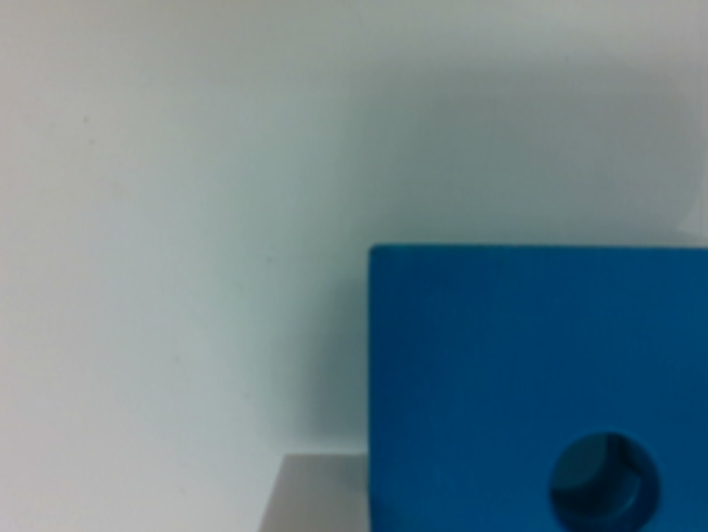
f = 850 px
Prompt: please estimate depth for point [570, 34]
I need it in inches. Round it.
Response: 6 inches

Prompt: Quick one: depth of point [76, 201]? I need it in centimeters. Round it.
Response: 16 centimeters

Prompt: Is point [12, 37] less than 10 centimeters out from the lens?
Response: No

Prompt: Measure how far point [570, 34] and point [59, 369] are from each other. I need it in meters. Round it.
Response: 0.11 meters

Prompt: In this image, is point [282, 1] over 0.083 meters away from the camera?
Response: Yes

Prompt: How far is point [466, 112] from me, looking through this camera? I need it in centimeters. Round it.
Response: 16 centimeters

